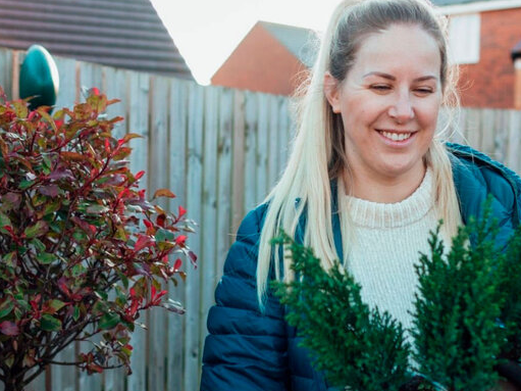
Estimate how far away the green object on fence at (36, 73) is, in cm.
244.9
